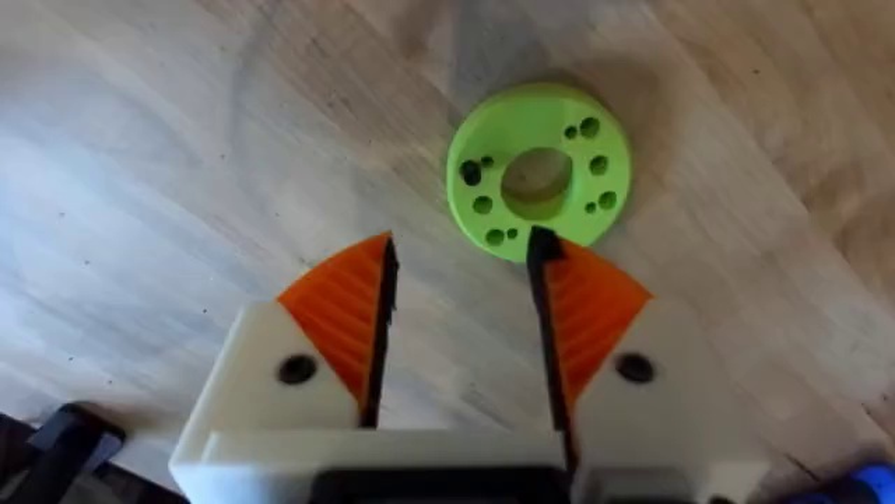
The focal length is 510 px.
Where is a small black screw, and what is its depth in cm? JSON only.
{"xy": [297, 371], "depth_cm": 14.7}
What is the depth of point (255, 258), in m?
0.281
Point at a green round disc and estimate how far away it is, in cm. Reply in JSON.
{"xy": [541, 116], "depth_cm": 22.8}
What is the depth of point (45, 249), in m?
0.278
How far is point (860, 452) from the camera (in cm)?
36.8
